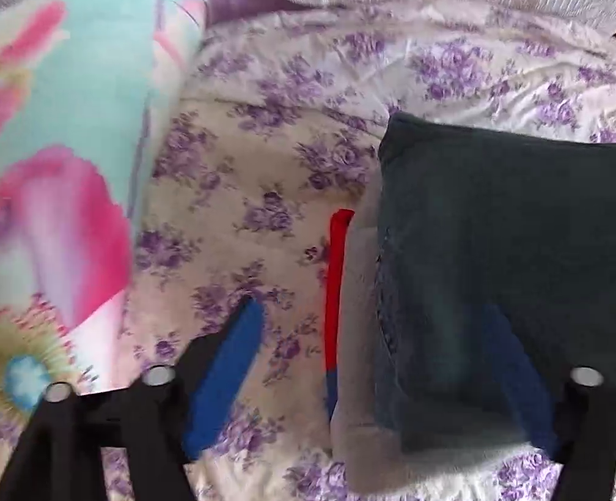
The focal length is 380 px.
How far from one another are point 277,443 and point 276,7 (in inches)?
16.44

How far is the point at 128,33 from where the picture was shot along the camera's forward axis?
26.4 centimetres

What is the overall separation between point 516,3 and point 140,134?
0.369m

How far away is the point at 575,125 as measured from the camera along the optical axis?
0.900 feet

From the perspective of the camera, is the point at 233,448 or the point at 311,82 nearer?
the point at 233,448

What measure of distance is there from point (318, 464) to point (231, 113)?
31.9 cm

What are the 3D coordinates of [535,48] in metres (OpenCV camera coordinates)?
(0.206, -0.186, 0.262)

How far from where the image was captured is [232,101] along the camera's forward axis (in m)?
0.348

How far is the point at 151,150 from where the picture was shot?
1.041 feet

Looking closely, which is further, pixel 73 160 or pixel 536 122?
pixel 536 122

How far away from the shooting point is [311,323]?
0.293 m

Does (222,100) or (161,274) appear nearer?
(161,274)

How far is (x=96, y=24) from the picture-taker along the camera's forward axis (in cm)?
25.1

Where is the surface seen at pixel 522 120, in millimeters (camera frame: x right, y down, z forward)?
(191, -115, 283)

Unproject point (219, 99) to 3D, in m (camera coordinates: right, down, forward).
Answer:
(-0.094, -0.148, 0.349)

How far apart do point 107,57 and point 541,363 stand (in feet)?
1.122

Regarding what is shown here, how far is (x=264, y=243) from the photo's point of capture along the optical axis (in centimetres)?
31.5

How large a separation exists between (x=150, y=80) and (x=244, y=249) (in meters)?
0.173

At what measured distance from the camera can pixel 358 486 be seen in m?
0.206

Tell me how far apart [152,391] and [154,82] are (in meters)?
0.299

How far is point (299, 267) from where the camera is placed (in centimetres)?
30.8
